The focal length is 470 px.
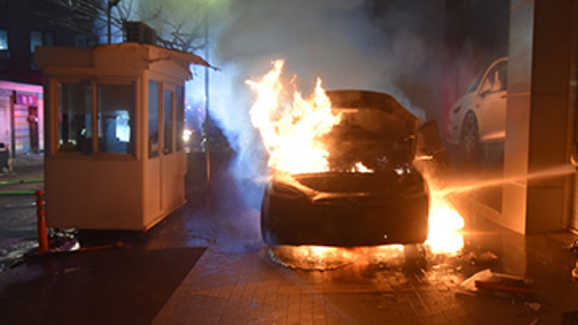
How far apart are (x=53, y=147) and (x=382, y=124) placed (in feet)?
15.3

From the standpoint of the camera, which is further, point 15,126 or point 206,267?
point 15,126

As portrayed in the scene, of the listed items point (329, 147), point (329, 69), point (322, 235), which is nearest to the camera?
point (322, 235)

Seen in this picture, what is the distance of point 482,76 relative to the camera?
9.24m

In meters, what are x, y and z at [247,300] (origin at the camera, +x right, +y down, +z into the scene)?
(-0.37, 1.29, 4.50)

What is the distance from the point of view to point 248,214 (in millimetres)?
8450

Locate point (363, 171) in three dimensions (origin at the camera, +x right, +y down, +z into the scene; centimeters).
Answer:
(87, 10, 538)

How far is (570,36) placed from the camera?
6.49 m

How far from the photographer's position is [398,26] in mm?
13364

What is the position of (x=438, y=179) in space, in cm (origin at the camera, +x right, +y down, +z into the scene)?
(336, 37, 1023)

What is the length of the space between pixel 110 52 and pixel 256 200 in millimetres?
4414

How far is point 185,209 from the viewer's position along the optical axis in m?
8.84

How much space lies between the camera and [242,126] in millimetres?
17070

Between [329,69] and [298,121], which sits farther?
[329,69]

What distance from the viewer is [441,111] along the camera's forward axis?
41.3 feet

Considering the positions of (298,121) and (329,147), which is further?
(298,121)

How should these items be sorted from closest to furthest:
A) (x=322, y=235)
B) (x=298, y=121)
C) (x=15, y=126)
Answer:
1. (x=322, y=235)
2. (x=298, y=121)
3. (x=15, y=126)

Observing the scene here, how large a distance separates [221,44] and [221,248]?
8819mm

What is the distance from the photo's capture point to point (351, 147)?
615 cm

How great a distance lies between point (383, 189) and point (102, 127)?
4.12 meters

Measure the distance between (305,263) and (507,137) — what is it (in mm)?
4047

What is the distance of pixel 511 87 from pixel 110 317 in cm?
634

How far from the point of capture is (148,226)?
7.05 m
